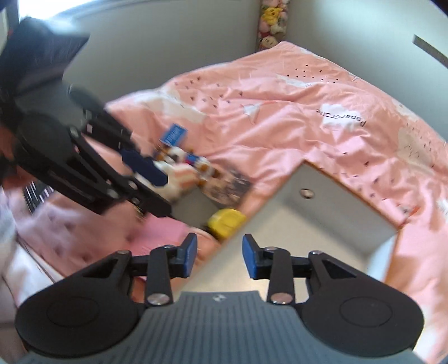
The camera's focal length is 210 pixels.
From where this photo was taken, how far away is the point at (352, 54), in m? 1.267 m
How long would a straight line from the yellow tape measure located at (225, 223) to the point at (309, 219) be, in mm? 174 mm
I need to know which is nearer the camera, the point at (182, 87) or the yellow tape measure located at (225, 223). the yellow tape measure located at (225, 223)
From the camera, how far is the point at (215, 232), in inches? 12.1 in
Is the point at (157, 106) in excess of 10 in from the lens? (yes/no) yes
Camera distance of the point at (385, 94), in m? 0.723 m
